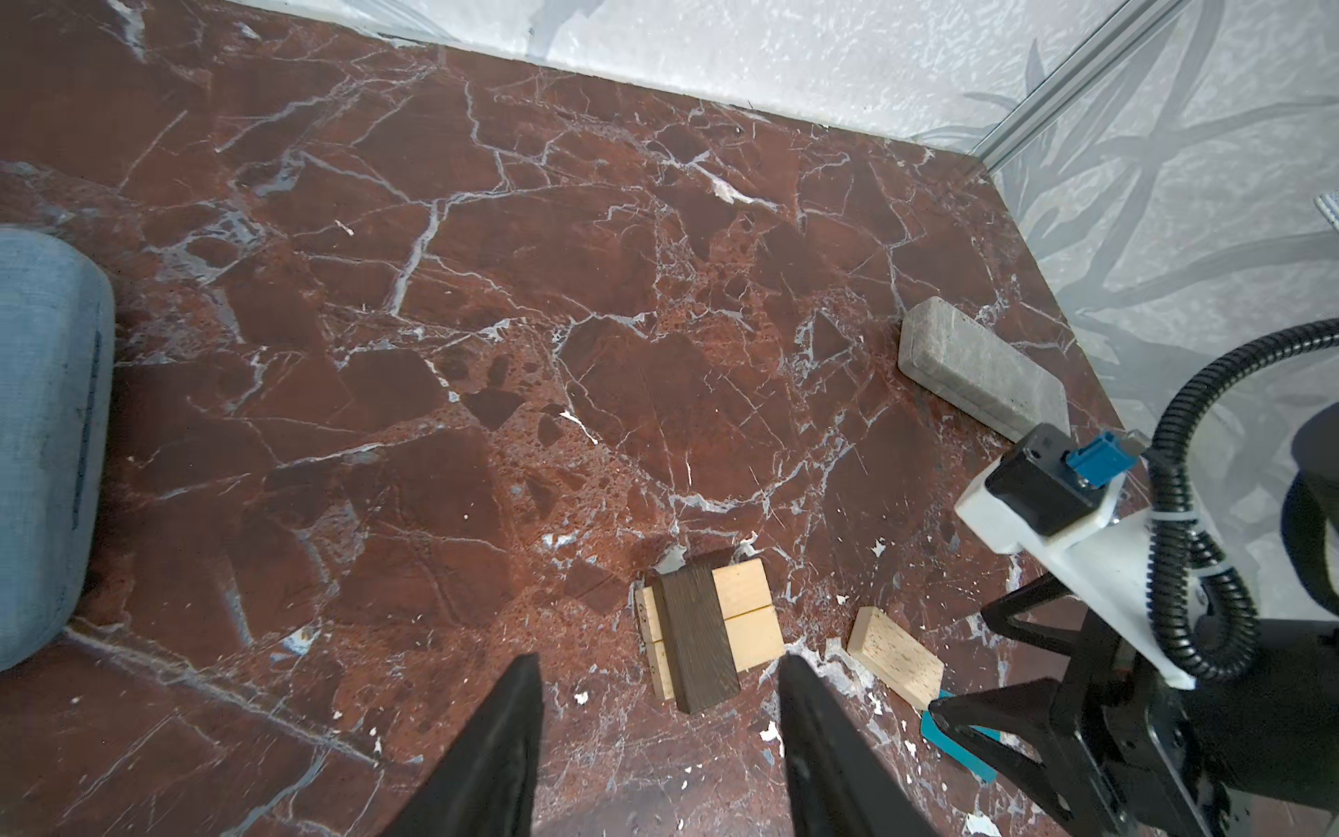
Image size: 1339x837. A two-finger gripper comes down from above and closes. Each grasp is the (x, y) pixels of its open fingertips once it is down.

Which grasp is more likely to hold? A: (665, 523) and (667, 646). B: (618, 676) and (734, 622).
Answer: B

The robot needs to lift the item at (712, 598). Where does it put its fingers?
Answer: [[653, 547], [706, 732]]

